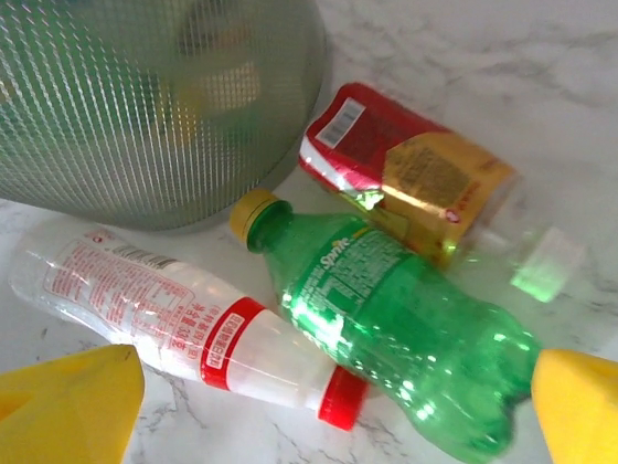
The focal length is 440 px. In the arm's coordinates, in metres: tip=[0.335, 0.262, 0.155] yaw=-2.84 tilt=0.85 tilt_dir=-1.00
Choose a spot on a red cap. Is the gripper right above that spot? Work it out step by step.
Red cap: pixel (343, 398)
Where the gripper would land: (402, 372)
Error right in the image ≈ -0.031 m
Error up in the image ≈ -0.010 m
Image right, in the arm's axes = (cos(yaw), sin(yaw)) = (cos(-2.84), sin(-2.84)) = (-0.955, -0.297)
Image up, in the arm's axes = (-sin(yaw), cos(yaw)) = (0.297, -0.955)
Move = error right × image right + error up × image up = -0.031 × (-0.955, -0.297) + (-0.010) × (0.297, -0.955) = (0.027, 0.019) m
Goal = tip + move = (0.335, 0.262) + (0.027, 0.019) = (0.362, 0.281) m
Distance to move = √(0.027² + 0.019²) = 0.033 m
Lined up (within 0.02 m)? 0.033 ≥ 0.02, so no
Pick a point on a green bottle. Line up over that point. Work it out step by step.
Green bottle: pixel (444, 352)
Where the gripper would land: (402, 372)
Error right in the image ≈ 0.017 m
Error up in the image ≈ 0.007 m
Image right, in the arm's axes = (cos(yaw), sin(yaw)) = (cos(-2.84), sin(-2.84)) = (-0.955, -0.297)
Image up, in the arm's axes = (-sin(yaw), cos(yaw)) = (0.297, -0.955)
Move = error right × image right + error up × image up = 0.017 × (-0.955, -0.297) + 0.007 × (0.297, -0.955) = (-0.014, -0.012) m
Goal = tip + move = (0.335, 0.262) + (-0.014, -0.012) = (0.321, 0.250) m
Distance to move = √((-0.014)² + (-0.012)²) = 0.018 m
Lined up already (within 0.02 m)? 0.018 < 0.02, so yes
